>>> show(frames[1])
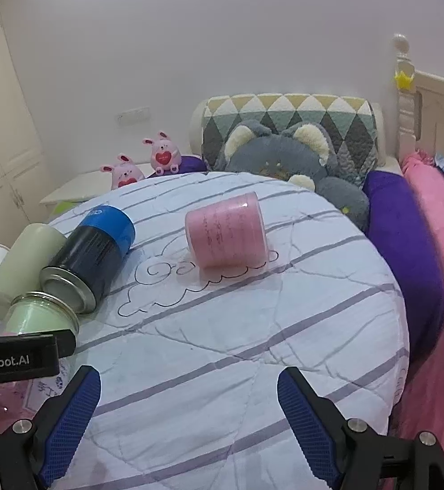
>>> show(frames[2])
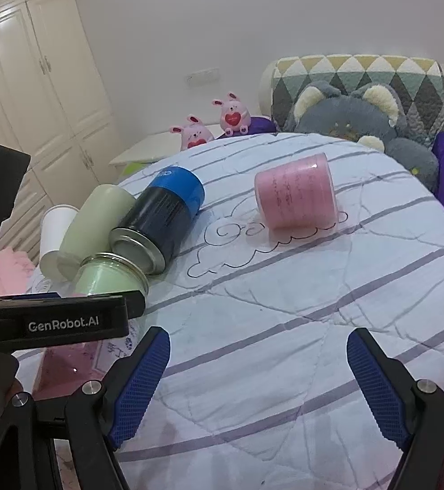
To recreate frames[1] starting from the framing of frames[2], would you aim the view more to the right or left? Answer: right
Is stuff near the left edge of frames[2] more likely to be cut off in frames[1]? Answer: yes
